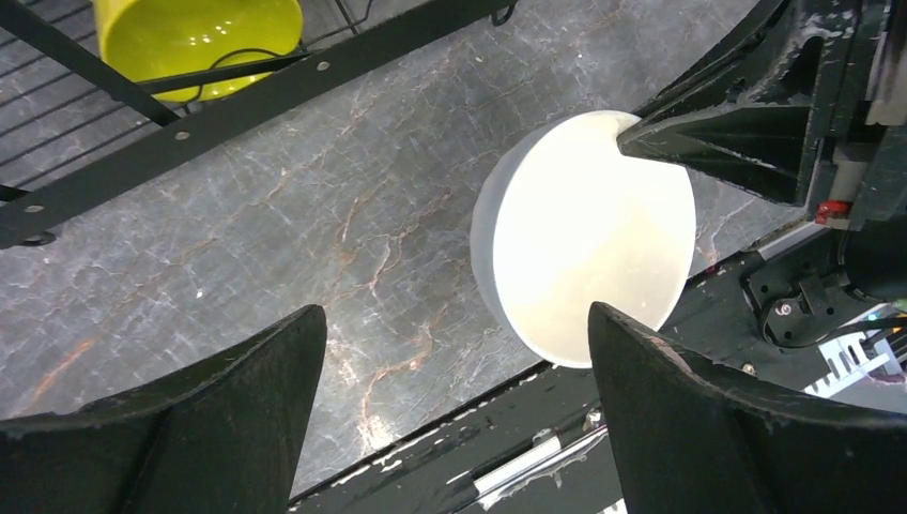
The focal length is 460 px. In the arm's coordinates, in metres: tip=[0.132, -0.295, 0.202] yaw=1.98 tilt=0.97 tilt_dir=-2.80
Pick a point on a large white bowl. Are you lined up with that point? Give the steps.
Large white bowl: pixel (584, 230)
Going straight down, the gripper lands at: (433, 305)
Gap right in the image ≈ 0.078 m
Gap up in the image ≈ 0.041 m
Image right, in the arm's axes = (cos(yaw), sin(yaw)) = (cos(1.98), sin(1.98)) = (-0.398, 0.917)
Image up, in the arm's axes = (-sin(yaw), cos(yaw)) = (-0.917, -0.398)
Move = gap right × image right + gap up × image up = 0.078 × (-0.398, 0.917) + 0.041 × (-0.917, -0.398) = (-0.069, 0.055) m
Goal = tip + move = (0.132, -0.295) + (-0.069, 0.055) = (0.063, -0.240) m
Distance to move = √((-0.069)² + 0.055²) = 0.088 m
Lined up (within 0.02 m)? 0.088 ≥ 0.02, so no
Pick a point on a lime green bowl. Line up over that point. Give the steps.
Lime green bowl: pixel (165, 38)
Going straight down, the gripper lands at: (433, 305)
Gap right in the image ≈ -0.168 m
Gap up in the image ≈ 0.166 m
Image right, in the arm's axes = (cos(yaw), sin(yaw)) = (cos(1.98), sin(1.98)) = (-0.398, 0.917)
Image up, in the arm's axes = (-sin(yaw), cos(yaw)) = (-0.917, -0.398)
Move = gap right × image right + gap up × image up = -0.168 × (-0.398, 0.917) + 0.166 × (-0.917, -0.398) = (-0.085, -0.220) m
Goal = tip + move = (0.132, -0.295) + (-0.085, -0.220) = (0.047, -0.515) m
Distance to move = √((-0.085)² + (-0.220)²) = 0.236 m
Lined up already (within 0.02 m)? 0.236 ≥ 0.02, so no
